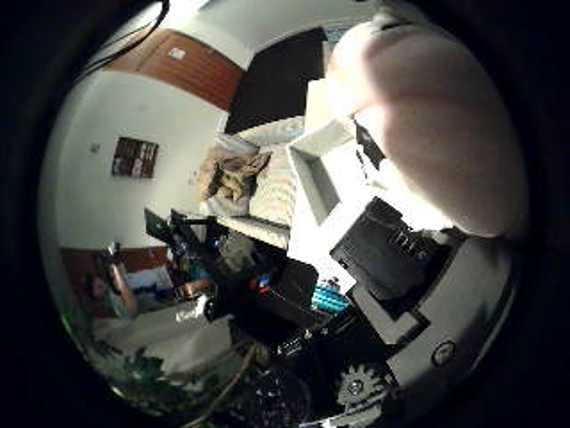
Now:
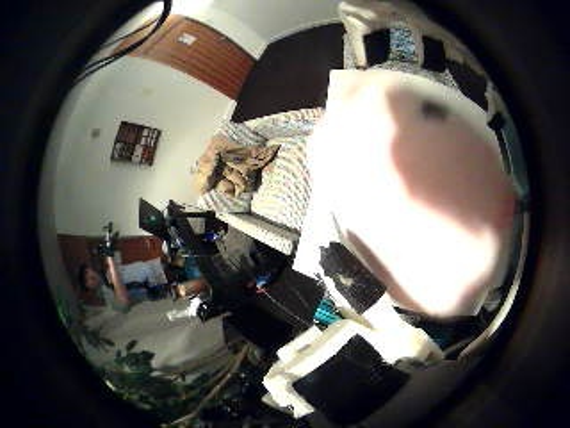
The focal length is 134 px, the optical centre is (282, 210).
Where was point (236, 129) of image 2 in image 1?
[230, 139]
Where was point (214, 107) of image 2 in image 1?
[208, 121]
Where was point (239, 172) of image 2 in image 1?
[236, 179]
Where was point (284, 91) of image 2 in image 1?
[272, 101]
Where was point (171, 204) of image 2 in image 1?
[174, 213]
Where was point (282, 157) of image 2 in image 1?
[273, 164]
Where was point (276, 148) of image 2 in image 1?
[268, 155]
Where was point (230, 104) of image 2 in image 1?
[223, 116]
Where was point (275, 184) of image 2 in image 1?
[268, 188]
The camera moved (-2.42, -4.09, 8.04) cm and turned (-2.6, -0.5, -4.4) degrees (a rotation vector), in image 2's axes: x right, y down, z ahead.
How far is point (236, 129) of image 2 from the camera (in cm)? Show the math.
Same point in image 1: (230, 139)
Lens distortion: too large to triangulate
Estimated depth ~ 80.9 cm
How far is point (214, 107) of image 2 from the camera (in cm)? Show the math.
Same point in image 1: (208, 121)
Lens distortion: too large to triangulate
Estimated depth ~ 177.8 cm
